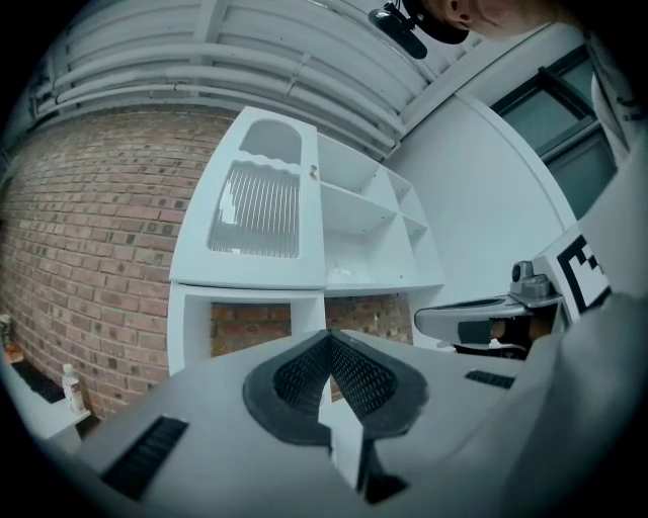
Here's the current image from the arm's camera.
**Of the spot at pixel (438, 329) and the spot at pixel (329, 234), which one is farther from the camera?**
the spot at pixel (329, 234)

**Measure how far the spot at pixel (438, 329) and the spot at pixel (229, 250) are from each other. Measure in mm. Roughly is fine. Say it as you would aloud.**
three hundred twenty-two millimetres

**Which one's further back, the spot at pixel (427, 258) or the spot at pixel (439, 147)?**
the spot at pixel (439, 147)

